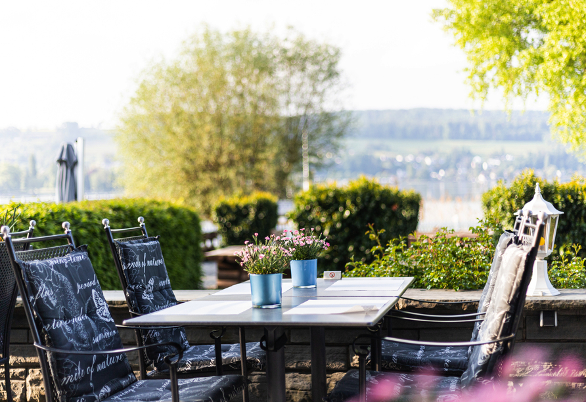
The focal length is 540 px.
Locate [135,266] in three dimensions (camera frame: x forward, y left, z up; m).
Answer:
(2.78, 0.81, -0.34)

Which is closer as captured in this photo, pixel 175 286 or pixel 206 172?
pixel 175 286

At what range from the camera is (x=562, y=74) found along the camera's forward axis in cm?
859

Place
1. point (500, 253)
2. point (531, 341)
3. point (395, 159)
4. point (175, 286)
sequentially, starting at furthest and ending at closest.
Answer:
point (395, 159) > point (175, 286) > point (531, 341) > point (500, 253)

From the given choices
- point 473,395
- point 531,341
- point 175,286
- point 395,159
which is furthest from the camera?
point 395,159

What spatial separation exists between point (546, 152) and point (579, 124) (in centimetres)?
2440

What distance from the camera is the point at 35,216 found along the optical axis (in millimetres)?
3969

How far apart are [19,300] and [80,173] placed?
4015 mm

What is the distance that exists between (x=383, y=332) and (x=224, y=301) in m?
0.96

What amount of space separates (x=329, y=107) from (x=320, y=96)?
0.62 m

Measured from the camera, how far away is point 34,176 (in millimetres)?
28297

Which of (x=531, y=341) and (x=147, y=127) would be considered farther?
(x=147, y=127)

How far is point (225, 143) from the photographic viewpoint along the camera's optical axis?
20.1 meters

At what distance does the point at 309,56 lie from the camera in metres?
22.6

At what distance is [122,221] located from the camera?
559 centimetres

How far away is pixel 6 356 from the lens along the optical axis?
2760 millimetres

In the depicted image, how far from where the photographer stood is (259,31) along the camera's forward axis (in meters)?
21.0

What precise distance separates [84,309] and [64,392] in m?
0.34

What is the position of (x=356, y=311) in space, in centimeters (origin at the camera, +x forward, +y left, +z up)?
(209, -25, -43)

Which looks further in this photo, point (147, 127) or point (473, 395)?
point (147, 127)

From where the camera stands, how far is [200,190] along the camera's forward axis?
19.9 meters

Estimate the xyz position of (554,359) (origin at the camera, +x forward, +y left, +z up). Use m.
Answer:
(2.96, -1.44, -0.88)

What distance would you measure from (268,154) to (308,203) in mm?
14789
